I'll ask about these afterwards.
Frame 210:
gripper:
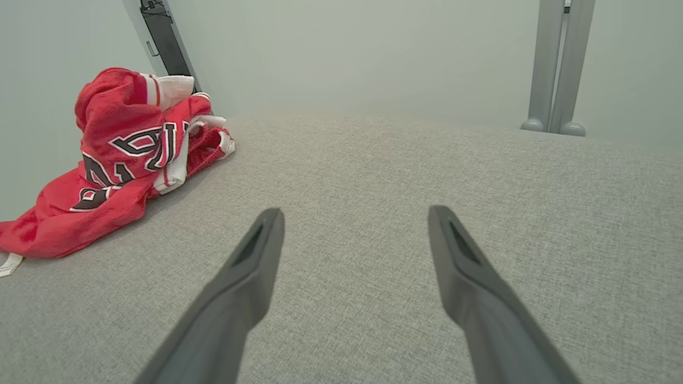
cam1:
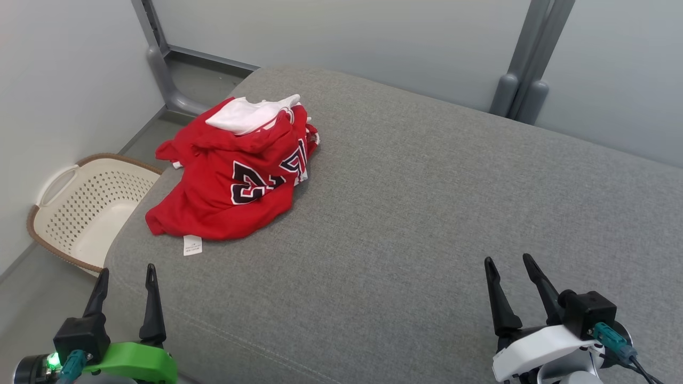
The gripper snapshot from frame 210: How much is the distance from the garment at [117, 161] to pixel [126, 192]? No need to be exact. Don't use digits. three centimetres
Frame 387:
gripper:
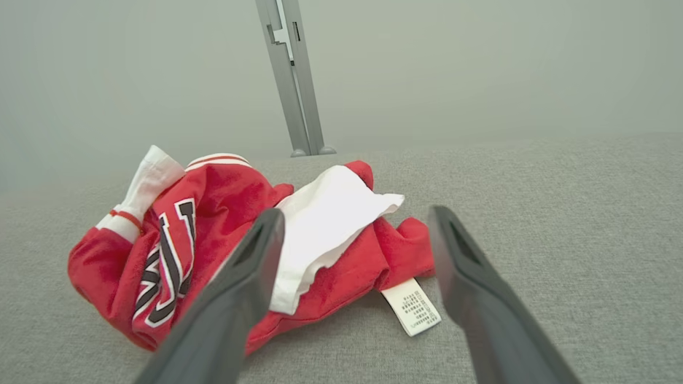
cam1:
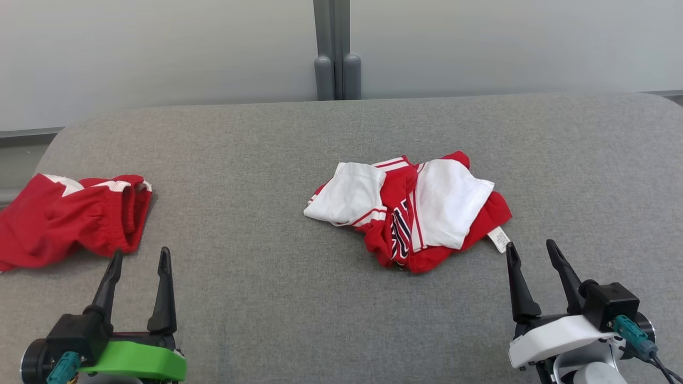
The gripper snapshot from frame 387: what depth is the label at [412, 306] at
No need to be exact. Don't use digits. twenty-two centimetres
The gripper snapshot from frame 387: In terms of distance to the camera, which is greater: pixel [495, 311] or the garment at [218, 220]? the garment at [218, 220]
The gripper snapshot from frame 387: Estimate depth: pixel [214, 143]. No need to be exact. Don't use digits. eighty-one centimetres
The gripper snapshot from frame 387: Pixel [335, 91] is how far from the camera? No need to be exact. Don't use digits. seventy-three centimetres
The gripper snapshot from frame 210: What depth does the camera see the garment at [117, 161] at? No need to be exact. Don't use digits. thirty-four centimetres
